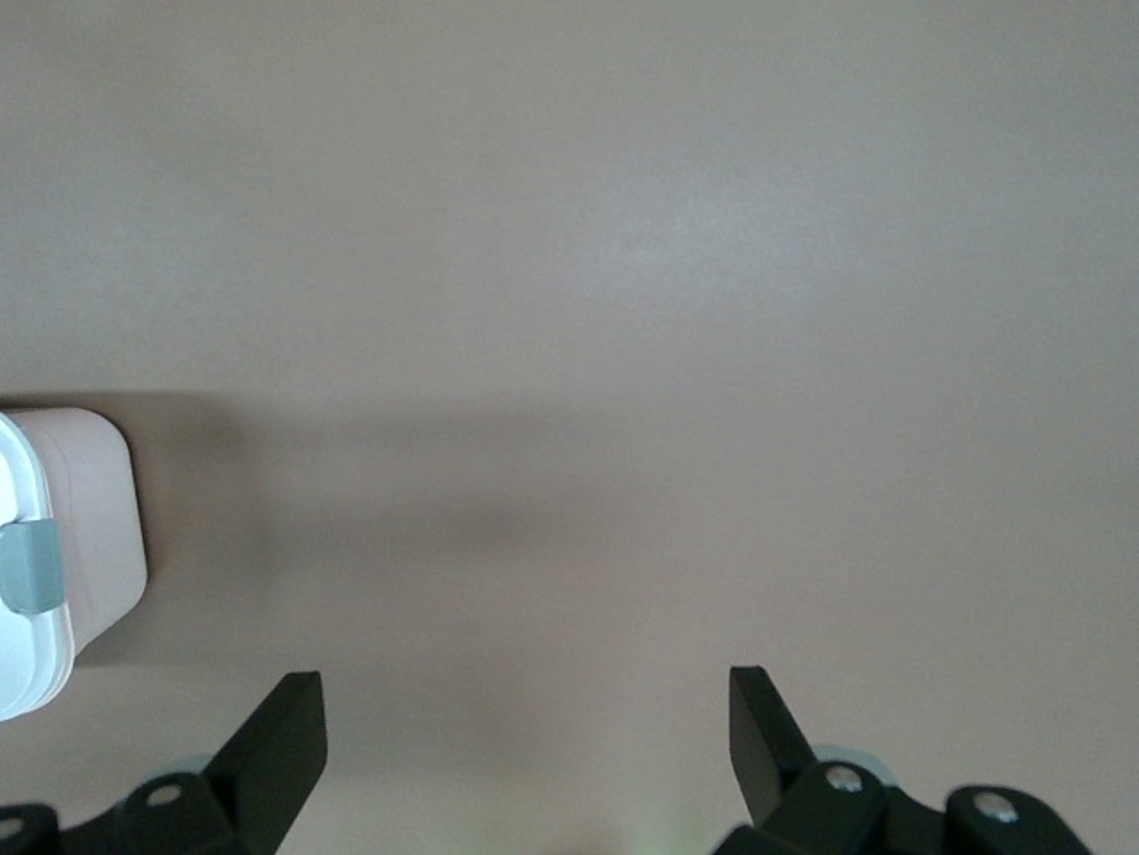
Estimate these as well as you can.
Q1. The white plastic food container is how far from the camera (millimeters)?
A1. 518 mm

